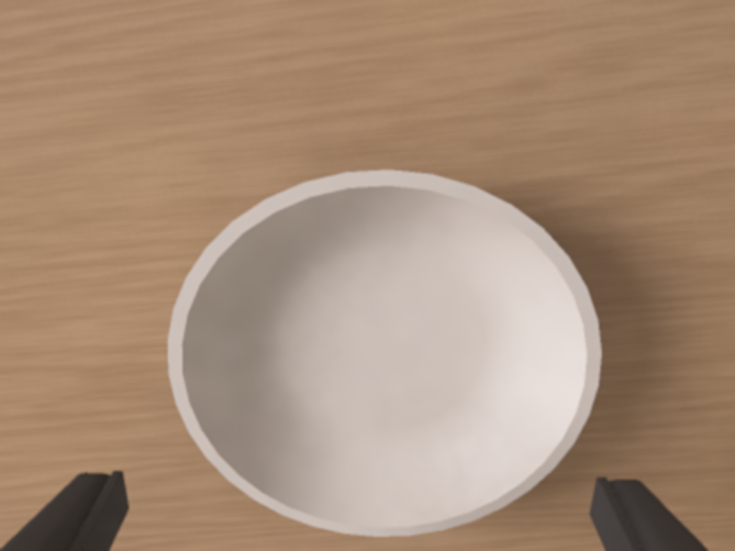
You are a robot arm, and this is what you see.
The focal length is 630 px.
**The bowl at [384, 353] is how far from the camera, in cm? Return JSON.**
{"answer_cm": 14.8}

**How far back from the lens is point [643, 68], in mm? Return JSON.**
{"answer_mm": 124}

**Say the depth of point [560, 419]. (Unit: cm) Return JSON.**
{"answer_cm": 14.1}

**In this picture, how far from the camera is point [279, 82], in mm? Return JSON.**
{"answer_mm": 127}

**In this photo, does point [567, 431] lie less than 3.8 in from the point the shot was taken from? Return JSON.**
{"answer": false}

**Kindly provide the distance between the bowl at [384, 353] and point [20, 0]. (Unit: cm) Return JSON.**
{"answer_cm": 10.4}

